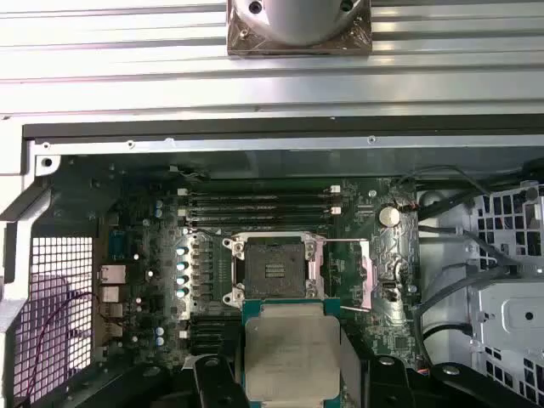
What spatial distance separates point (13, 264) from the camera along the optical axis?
20.6 centimetres

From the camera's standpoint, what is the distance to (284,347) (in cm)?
15.2

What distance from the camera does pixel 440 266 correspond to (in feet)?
1.123

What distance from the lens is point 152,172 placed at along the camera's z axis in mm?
307

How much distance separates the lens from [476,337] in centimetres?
25.3

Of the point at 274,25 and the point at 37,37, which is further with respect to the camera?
the point at 37,37

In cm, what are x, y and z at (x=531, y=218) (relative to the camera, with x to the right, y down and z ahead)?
(20.9, 0.8, 26.6)

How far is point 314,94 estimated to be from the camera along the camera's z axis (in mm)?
368

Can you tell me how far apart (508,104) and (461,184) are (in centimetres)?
10.5

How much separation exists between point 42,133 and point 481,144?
0.830ft

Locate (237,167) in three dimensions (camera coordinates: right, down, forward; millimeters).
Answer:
(-29, -36, 301)

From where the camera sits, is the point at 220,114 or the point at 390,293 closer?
the point at 390,293

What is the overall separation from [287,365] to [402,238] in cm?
22.2

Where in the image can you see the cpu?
[293,348]

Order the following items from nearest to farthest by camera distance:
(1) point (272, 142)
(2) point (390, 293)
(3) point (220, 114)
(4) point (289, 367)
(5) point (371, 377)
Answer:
(5) point (371, 377), (4) point (289, 367), (1) point (272, 142), (2) point (390, 293), (3) point (220, 114)

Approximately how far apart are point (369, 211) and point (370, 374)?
0.805 ft

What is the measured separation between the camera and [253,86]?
0.372m

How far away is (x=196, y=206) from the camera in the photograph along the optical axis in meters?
0.335
